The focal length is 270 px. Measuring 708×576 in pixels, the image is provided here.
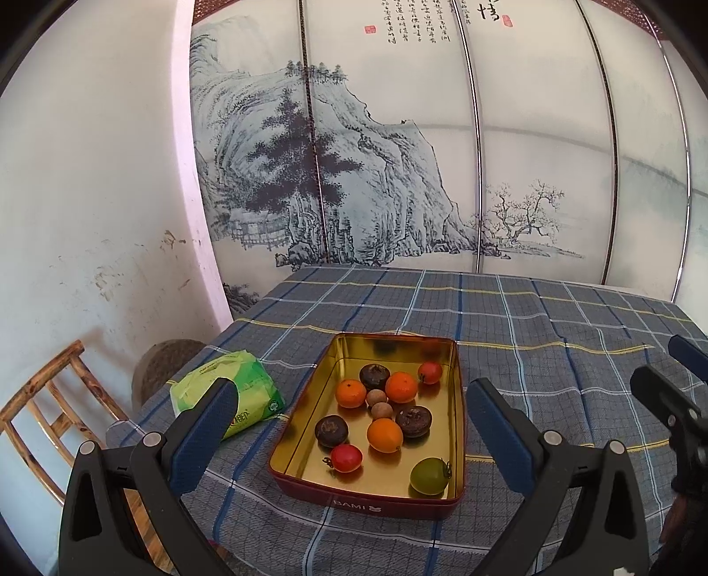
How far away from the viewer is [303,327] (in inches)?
20.58

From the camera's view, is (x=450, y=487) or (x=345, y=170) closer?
(x=450, y=487)

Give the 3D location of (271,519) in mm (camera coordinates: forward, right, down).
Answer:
(189, -77, 207)

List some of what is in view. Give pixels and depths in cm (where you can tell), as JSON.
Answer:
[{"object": "green tomato", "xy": [428, 475], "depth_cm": 20.3}, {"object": "wooden chair", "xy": [44, 379]}, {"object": "round stool", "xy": [168, 359], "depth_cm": 80.9}, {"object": "painted folding screen", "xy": [443, 155], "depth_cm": 68.6}, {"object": "green packet", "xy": [255, 399], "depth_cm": 29.9}]

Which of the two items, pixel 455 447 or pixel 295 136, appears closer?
pixel 455 447

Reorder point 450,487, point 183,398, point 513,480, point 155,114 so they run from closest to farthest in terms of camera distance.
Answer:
1. point 513,480
2. point 450,487
3. point 183,398
4. point 155,114

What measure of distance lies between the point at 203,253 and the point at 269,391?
3.054 ft

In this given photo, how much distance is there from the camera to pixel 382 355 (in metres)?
0.403

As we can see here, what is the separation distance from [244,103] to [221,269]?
665mm

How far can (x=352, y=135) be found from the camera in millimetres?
707

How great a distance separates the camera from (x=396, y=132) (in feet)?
2.233

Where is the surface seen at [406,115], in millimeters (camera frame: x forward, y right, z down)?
(650, 159, -538)

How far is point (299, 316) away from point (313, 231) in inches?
16.15

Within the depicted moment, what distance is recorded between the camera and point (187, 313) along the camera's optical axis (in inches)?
38.71

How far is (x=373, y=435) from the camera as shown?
259 millimetres

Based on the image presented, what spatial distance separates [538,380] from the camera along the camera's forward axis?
32.1cm

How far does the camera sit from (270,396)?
1.010ft

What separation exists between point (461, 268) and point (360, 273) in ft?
1.108
